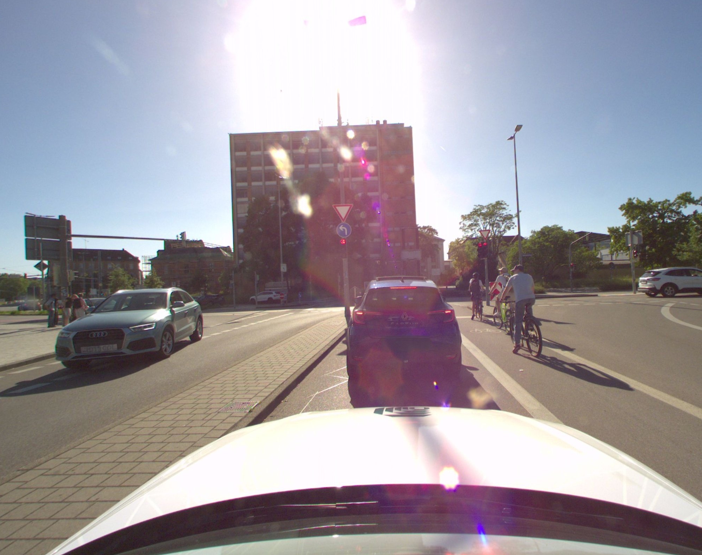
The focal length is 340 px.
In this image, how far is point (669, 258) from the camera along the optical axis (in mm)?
43164

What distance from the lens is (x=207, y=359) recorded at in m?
7.63

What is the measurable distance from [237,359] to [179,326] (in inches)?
102

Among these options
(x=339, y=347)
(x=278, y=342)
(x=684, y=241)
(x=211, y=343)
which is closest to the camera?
(x=339, y=347)

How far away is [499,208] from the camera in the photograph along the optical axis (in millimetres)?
61981

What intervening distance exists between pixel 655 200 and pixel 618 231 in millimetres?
5550

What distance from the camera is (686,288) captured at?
16283 mm

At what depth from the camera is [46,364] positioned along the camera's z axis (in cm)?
885

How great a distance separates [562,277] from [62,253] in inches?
2295

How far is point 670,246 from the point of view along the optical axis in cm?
3654

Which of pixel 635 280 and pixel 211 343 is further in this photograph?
pixel 635 280

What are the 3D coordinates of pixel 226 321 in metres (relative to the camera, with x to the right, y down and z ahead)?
(-5.80, 2.08, 17.28)

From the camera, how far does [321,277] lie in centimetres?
5298

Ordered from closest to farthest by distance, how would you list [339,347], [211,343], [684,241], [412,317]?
[412,317] → [339,347] → [211,343] → [684,241]

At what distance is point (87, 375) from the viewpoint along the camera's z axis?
23.7 feet

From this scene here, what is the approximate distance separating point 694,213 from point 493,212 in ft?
98.0

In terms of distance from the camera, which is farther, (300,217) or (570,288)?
(300,217)

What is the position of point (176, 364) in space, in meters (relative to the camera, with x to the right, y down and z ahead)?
(-3.38, 1.70, 7.27)

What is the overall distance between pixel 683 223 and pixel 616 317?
44881 millimetres

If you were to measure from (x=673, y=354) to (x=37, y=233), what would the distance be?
28.0m

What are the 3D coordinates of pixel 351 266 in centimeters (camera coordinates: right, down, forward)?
(40, -168, 5332)

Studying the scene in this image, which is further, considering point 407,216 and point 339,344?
point 407,216

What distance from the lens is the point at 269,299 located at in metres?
44.9
